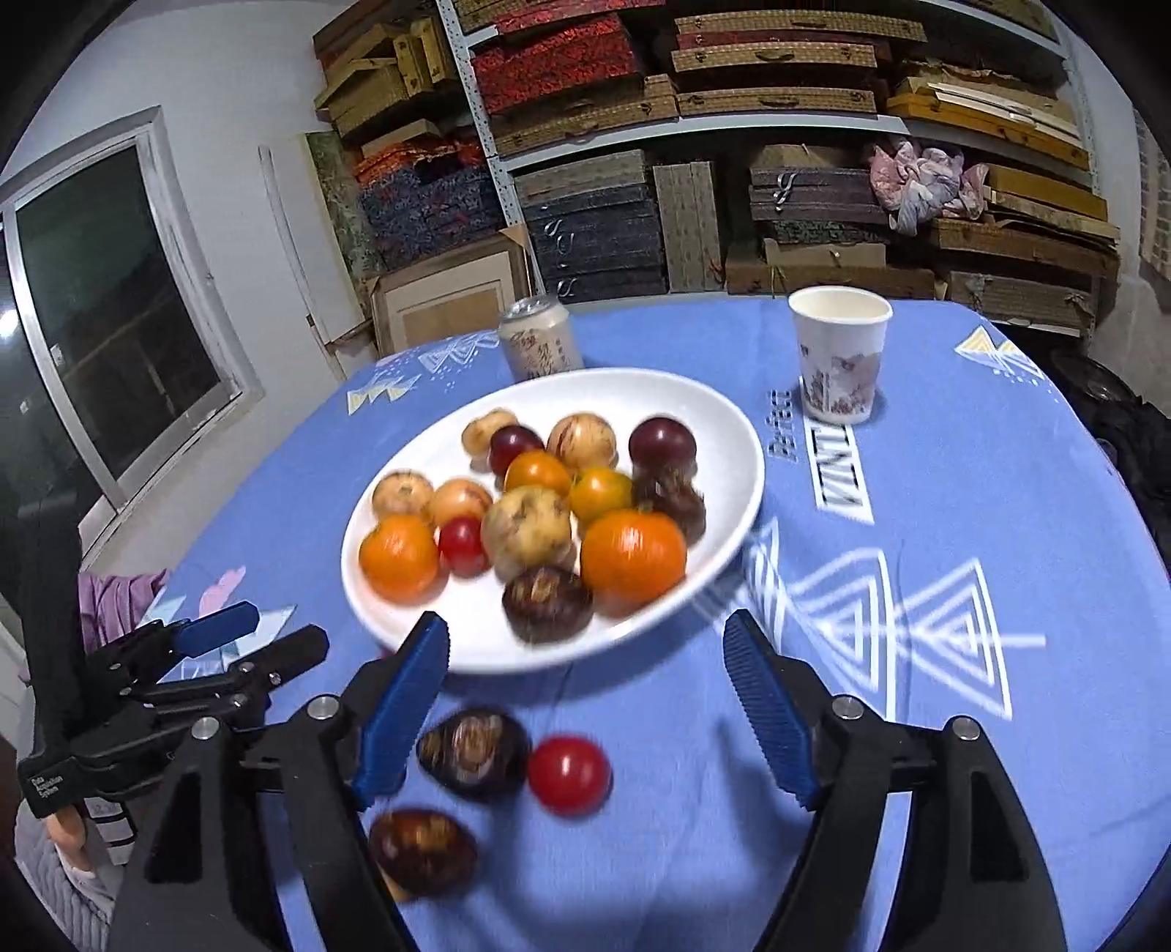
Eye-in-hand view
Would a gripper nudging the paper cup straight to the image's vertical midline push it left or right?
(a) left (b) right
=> (a) left
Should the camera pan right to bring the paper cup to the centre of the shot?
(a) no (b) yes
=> (b) yes
